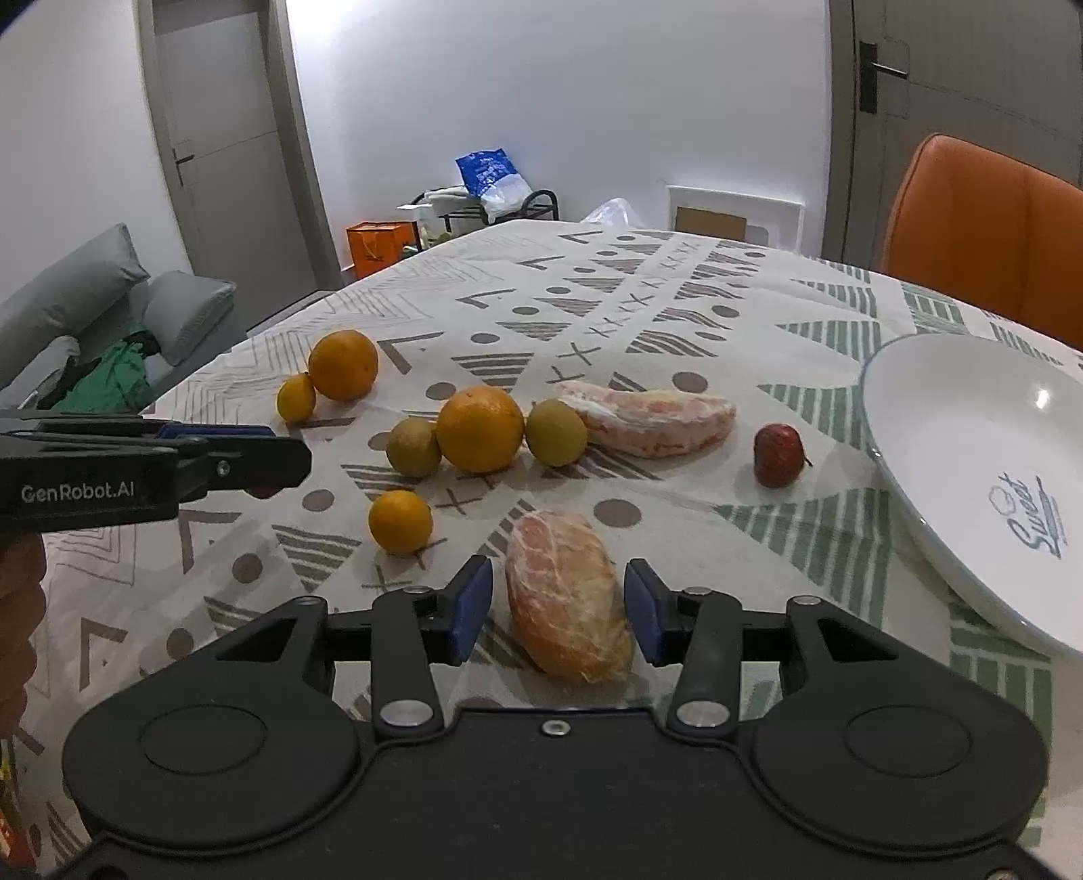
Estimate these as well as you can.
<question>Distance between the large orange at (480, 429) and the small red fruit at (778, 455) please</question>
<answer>4.8 inches.</answer>
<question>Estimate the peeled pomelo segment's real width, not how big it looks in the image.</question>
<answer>1.1 inches.</answer>
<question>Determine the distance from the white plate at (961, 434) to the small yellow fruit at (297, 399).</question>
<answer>14.1 inches.</answer>
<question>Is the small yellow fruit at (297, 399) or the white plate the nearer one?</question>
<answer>The white plate.</answer>
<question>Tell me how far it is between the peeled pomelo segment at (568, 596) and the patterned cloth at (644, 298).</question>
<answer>10.6 inches.</answer>
